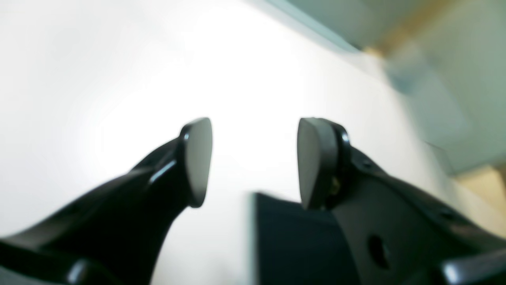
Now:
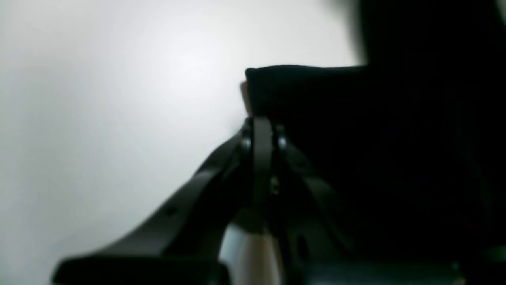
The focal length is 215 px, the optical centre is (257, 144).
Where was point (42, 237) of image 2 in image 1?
out of view
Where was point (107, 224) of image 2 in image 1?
out of view
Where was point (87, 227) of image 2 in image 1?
out of view
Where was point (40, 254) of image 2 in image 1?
out of view
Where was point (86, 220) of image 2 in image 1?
out of view
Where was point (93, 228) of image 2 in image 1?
out of view
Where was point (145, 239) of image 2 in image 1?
on the gripper
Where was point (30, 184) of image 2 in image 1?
out of view
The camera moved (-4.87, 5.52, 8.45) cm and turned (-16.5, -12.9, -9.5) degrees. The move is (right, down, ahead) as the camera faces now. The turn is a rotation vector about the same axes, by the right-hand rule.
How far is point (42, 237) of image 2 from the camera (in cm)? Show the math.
In image 1: out of view, so can't triangulate
Depth ~ 8.2 cm
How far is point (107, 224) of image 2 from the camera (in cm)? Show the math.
In image 1: out of view, so can't triangulate
Depth ~ 9.0 cm
